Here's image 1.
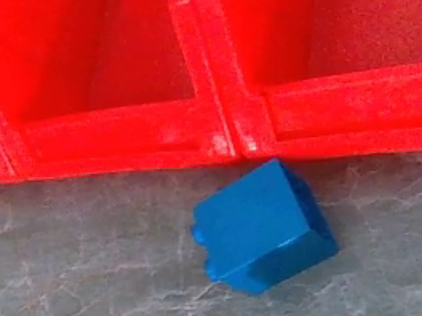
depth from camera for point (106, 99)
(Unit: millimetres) 325 mm
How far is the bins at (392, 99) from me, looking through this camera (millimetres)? 207 mm
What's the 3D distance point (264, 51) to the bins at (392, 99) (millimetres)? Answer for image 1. 51 mm
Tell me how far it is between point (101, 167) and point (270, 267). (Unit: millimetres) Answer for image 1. 92 mm
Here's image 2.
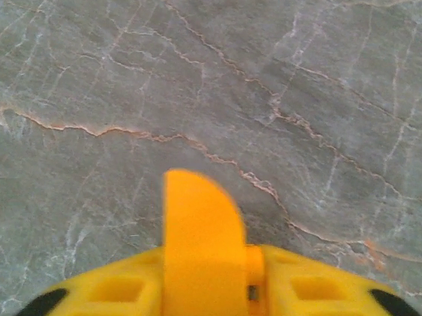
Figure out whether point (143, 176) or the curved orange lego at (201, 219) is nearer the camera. The curved orange lego at (201, 219)
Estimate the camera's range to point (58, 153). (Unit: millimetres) 116 mm
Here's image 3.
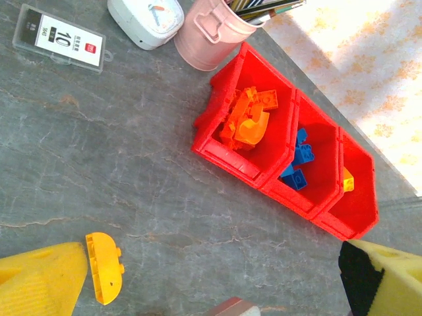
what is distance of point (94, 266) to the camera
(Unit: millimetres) 241 mm
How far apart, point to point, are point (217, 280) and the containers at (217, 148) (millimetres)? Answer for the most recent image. 170 mm
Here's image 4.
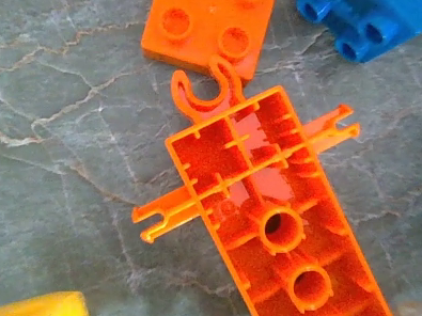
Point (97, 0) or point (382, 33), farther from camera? Point (97, 0)
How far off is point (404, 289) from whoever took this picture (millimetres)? 127 mm
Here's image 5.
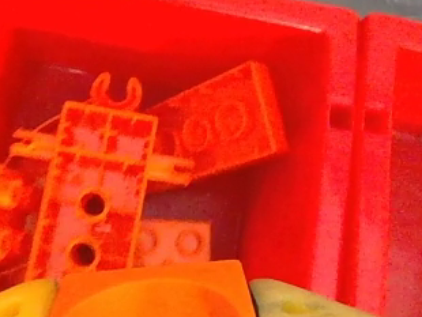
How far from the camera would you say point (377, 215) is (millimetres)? 151 mm
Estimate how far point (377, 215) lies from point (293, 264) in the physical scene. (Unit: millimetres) 27 mm
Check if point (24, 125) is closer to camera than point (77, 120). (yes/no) No
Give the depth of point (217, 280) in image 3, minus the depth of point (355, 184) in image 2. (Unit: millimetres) 230 mm
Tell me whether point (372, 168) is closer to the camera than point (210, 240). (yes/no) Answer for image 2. No
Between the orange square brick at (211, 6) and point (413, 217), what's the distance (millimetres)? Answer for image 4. 89 mm
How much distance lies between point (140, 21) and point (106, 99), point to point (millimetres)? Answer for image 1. 46 mm
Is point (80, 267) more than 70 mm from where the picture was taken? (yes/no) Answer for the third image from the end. Yes
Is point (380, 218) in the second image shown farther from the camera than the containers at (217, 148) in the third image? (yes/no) No
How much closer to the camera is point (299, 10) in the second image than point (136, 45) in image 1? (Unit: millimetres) 211 mm
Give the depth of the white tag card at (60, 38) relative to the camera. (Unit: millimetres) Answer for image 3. 295 mm
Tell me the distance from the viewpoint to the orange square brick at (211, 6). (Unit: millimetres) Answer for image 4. 114 mm
